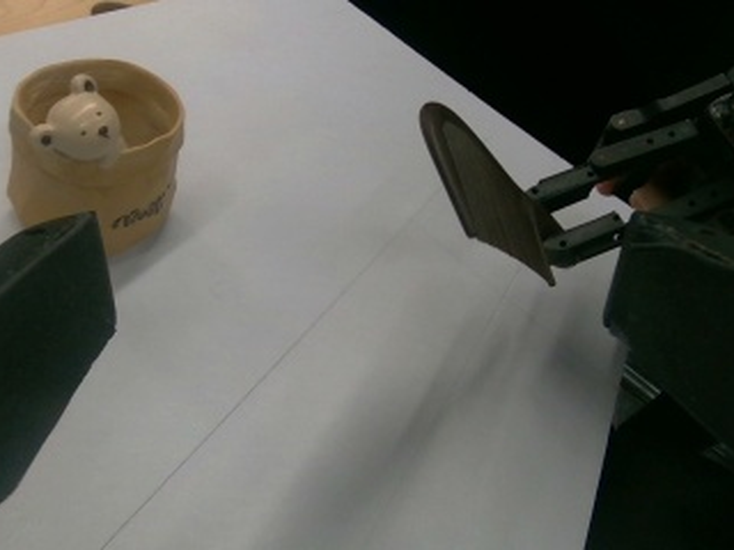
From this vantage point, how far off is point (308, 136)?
About 403 millimetres.

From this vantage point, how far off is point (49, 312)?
About 66 millimetres.

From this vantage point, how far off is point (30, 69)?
About 322 millimetres.

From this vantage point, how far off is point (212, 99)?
About 382 millimetres.

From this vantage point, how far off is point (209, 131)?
About 360 millimetres.

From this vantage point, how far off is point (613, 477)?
About 341 millimetres.

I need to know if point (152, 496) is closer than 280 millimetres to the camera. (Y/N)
Y.

